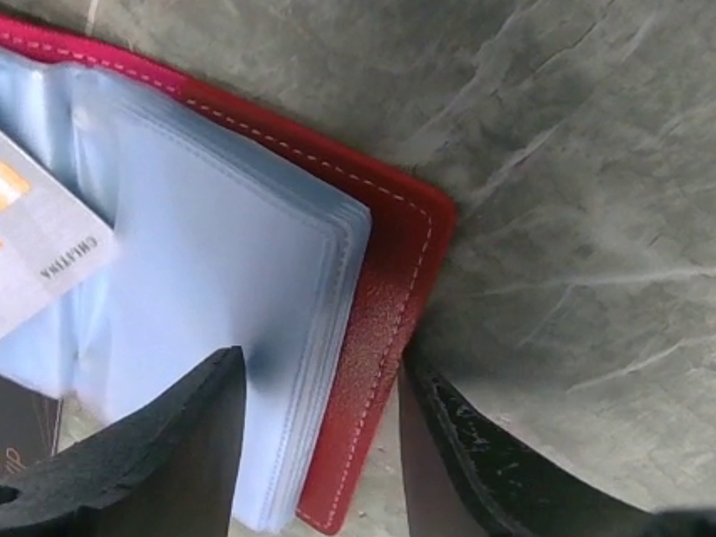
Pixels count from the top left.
From the camera's viewpoint, the closer of point (299, 321) and point (369, 26) is point (369, 26).
From the camera's viewpoint, the closer of point (673, 346) and point (10, 41) is point (673, 346).
From the camera's viewpoint, the closer of point (609, 438) and point (186, 442) is point (186, 442).
Measured point to point, the red cover at (389, 237) and point (369, 26) are 1.5 inches apart.
In this image, the depth of the red cover at (389, 237) is roughly 5.2 inches.
The estimated depth of point (492, 177) from the camera is 4.8 inches.
